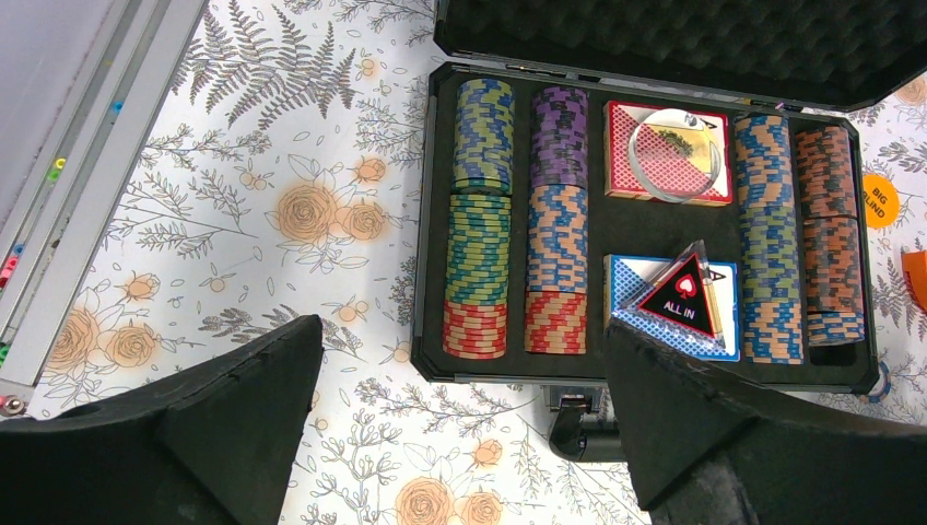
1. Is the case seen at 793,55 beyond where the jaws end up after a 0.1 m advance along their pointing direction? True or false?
True.
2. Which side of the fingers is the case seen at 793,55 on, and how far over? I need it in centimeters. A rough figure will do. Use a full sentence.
The lateral shift required before the jaws line up with the case seen at 793,55 is 23 cm to the right.
